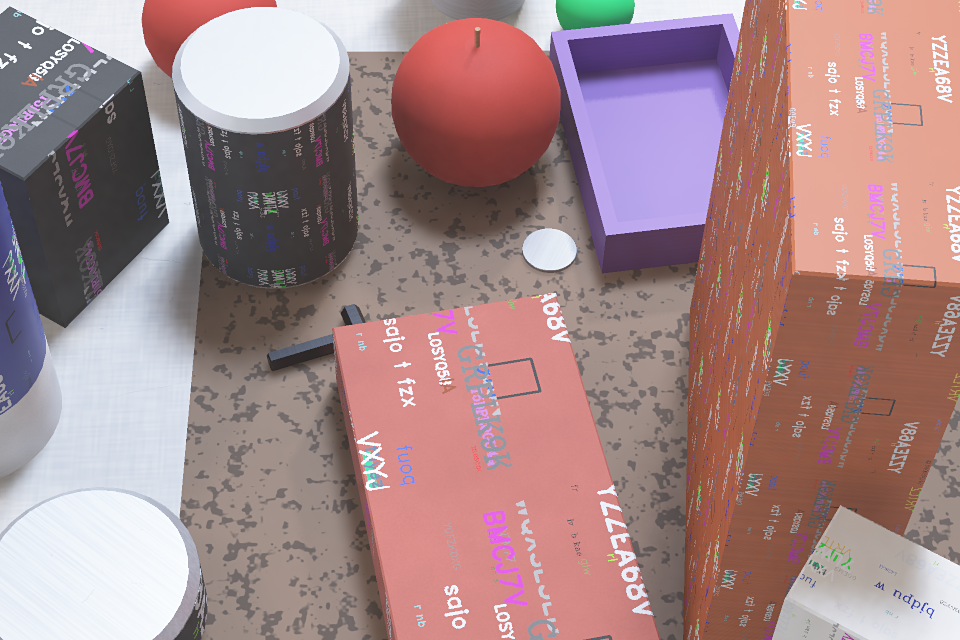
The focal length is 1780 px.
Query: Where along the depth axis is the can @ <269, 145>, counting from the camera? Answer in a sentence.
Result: The can @ <269, 145> has a depth from the camera of 73.1 centimeters.
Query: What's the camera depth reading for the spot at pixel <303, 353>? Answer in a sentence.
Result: The spot at pixel <303, 353> appears at a camera distance of 78.0 centimeters.
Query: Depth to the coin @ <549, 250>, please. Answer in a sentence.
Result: Seen from the camera, the coin @ <549, 250> lies at a depth of 82.4 centimeters.
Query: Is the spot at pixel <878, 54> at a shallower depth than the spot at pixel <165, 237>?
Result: yep
